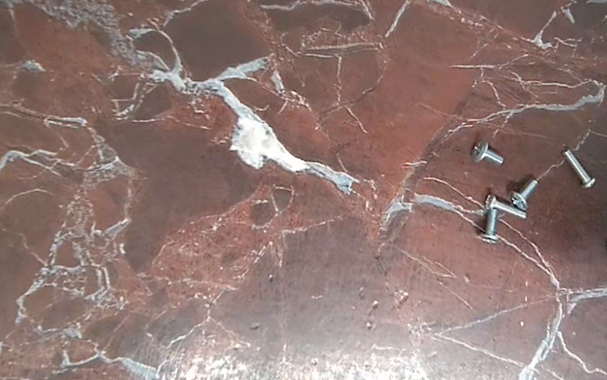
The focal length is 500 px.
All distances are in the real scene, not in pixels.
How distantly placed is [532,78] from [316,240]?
0.142m

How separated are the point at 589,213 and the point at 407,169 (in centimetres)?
10.5

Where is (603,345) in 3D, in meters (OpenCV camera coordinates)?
(0.166, 0.079, 0.269)

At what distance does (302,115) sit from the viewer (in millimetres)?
258

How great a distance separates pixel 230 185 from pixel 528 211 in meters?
0.158

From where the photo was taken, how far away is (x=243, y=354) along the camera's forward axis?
0.884 feet

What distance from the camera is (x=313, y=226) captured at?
263 millimetres

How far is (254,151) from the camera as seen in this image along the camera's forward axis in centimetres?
26.0

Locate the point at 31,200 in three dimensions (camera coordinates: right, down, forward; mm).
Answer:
(-127, 2, 263)

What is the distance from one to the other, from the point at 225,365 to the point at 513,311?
152mm

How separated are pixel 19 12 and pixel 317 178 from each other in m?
0.162

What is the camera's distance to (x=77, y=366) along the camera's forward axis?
270 millimetres

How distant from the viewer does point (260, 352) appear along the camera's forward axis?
0.269 meters

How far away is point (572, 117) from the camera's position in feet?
0.844

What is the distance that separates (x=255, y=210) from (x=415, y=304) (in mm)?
94

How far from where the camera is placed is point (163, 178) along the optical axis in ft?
0.858

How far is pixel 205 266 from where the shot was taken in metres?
0.265

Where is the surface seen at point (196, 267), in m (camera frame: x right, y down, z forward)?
(-0.050, 0.034, 0.265)
